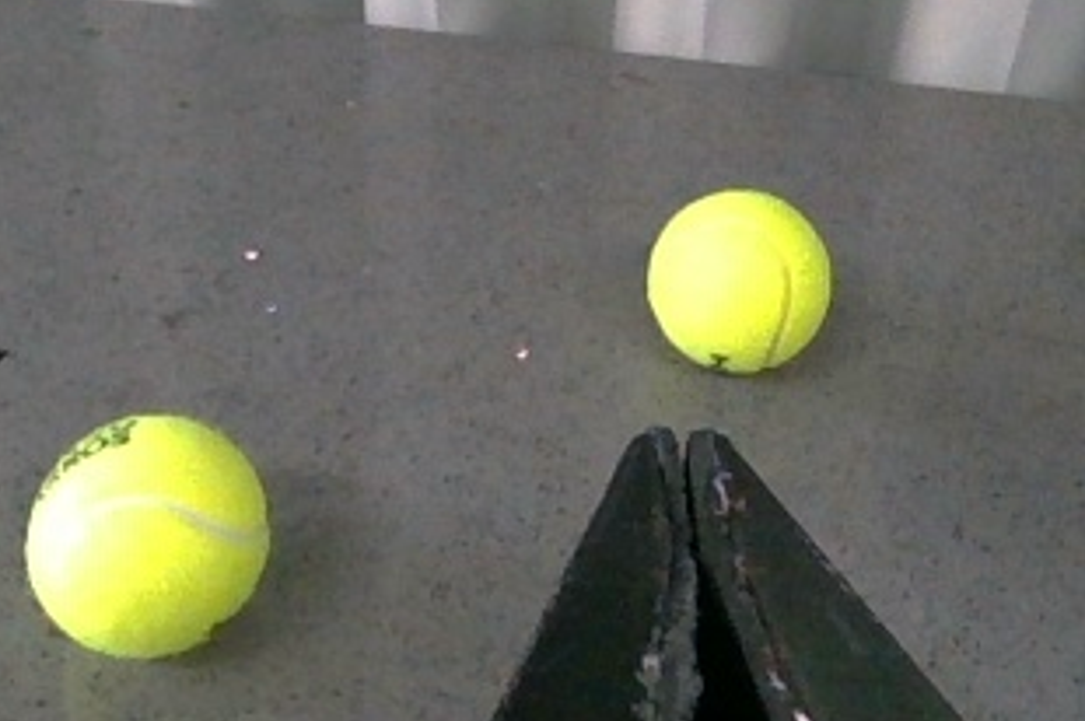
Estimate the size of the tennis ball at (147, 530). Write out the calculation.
Real size ≈ 6.5 cm
Endpoints: (147, 418), (147, 656)
Size in the image = 656 − 418 = 238 px
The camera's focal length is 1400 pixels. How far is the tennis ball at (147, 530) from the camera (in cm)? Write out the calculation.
Distance = focal length × real size / size in the image = 1400 × 6.5 / 238 = 38.2 cm
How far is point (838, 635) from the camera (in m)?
0.077
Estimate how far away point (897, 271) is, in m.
0.586
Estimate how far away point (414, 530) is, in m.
0.451
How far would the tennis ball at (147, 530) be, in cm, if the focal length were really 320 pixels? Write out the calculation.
Distance = focal length × real size / size in the image = 320 × 6.5 / 238 = 8.7 cm
